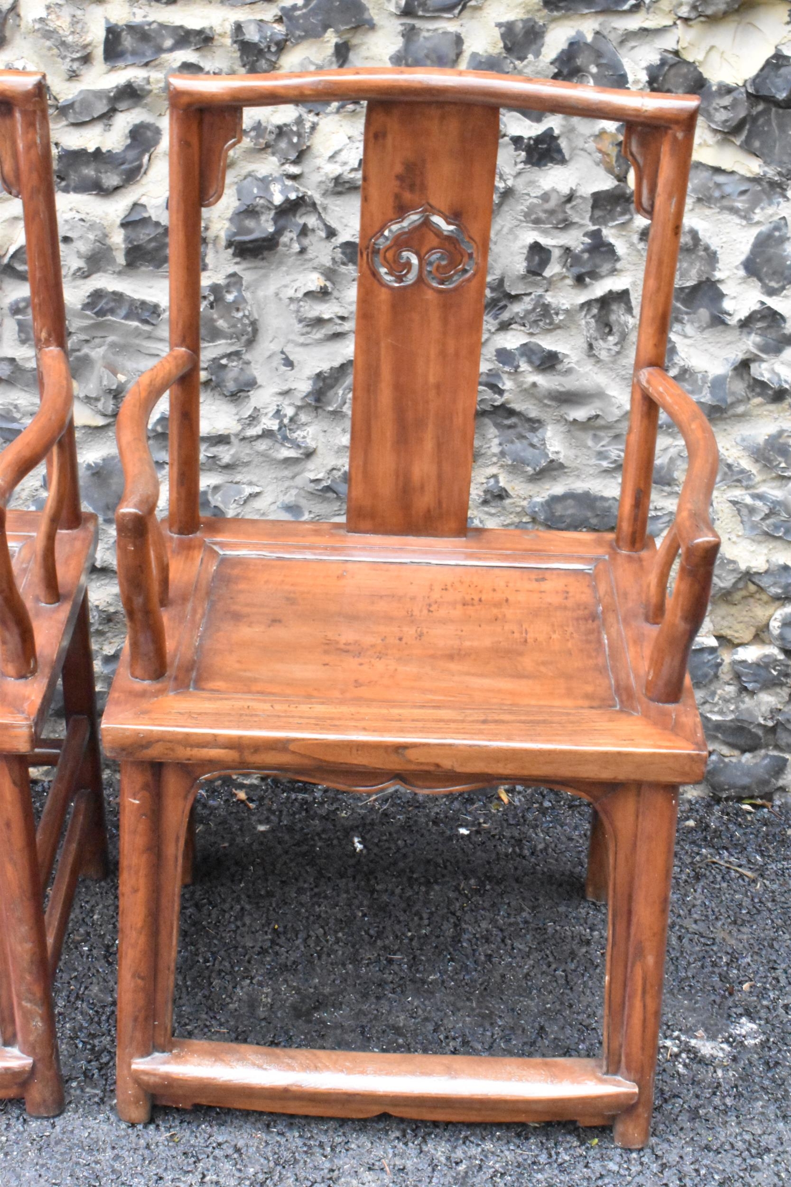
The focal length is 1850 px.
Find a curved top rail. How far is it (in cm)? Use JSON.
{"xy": [431, 91], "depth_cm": 183.1}
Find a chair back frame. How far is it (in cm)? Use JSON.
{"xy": [464, 178], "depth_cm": 188.3}
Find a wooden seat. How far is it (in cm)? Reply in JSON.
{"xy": [410, 601], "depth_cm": 191.9}
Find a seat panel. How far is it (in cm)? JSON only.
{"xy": [407, 658], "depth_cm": 183.6}
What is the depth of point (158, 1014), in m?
1.845
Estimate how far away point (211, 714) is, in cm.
172.4
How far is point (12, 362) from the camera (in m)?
2.185
